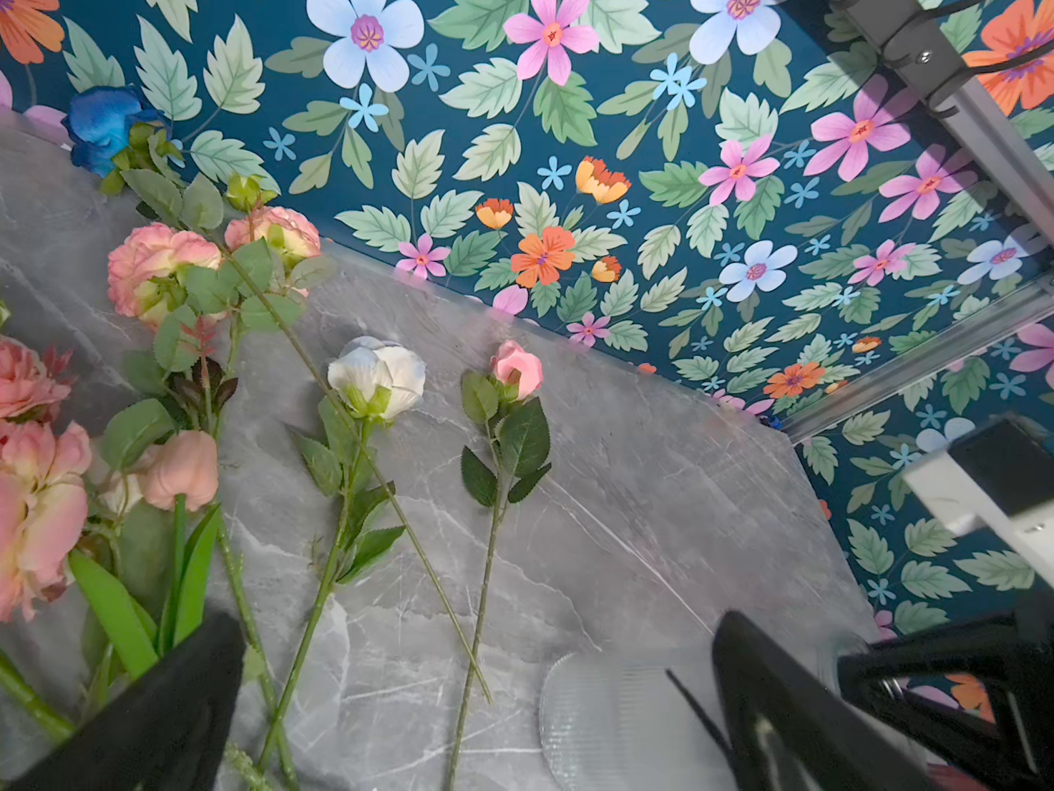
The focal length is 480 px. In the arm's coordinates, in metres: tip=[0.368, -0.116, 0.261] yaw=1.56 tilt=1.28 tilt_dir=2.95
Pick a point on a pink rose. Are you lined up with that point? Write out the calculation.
Pink rose: pixel (4, 500)
Going straight down, the gripper lands at: (243, 766)
Error right in the image ≈ -0.130 m
Error up in the image ≈ 0.066 m
Image right, in the arm's axes = (cos(yaw), sin(yaw)) = (cos(1.56), sin(1.56)) = (0.011, 1.000)
Image up, in the arm's axes = (-sin(yaw), cos(yaw)) = (-1.000, 0.011)
Move = error right × image right + error up × image up = -0.130 × (0.011, 1.000) + 0.066 × (-1.000, 0.011) = (-0.067, -0.129) m
New position = tip + move = (0.368, -0.116) + (-0.067, -0.129) = (0.301, -0.245) m
Distance to move = √((-0.067)² + (-0.129)²) = 0.145 m
Lined up (within 0.02 m)? 0.145 ≥ 0.02, so no
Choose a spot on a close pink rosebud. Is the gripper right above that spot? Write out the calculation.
Close pink rosebud: pixel (181, 473)
Going straight down, the gripper lands at: (243, 766)
Error right in the image ≈ -0.078 m
Error up in the image ≈ 0.106 m
Image right, in the arm's axes = (cos(yaw), sin(yaw)) = (cos(1.56), sin(1.56)) = (0.011, 1.000)
Image up, in the arm's axes = (-sin(yaw), cos(yaw)) = (-1.000, 0.011)
Move = error right × image right + error up × image up = -0.078 × (0.011, 1.000) + 0.106 × (-1.000, 0.011) = (-0.107, -0.077) m
New position = tip + move = (0.368, -0.116) + (-0.107, -0.077) = (0.261, -0.193) m
Distance to move = √((-0.107)² + (-0.077)²) = 0.132 m
Lined up (within 0.02 m)? 0.132 ≥ 0.02, so no
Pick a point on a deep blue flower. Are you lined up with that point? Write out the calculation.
Deep blue flower: pixel (104, 109)
Going straight down, the gripper lands at: (243, 766)
Error right in the image ≈ -0.222 m
Error up in the image ≈ 0.334 m
Image right, in the arm's axes = (cos(yaw), sin(yaw)) = (cos(1.56), sin(1.56)) = (0.011, 1.000)
Image up, in the arm's axes = (-sin(yaw), cos(yaw)) = (-1.000, 0.011)
Move = error right × image right + error up × image up = -0.222 × (0.011, 1.000) + 0.334 × (-1.000, 0.011) = (-0.336, -0.218) m
New position = tip + move = (0.368, -0.116) + (-0.336, -0.218) = (0.032, -0.334) m
Distance to move = √((-0.336)² + (-0.218)²) = 0.401 m
Lined up (within 0.02 m)? 0.401 ≥ 0.02, so no
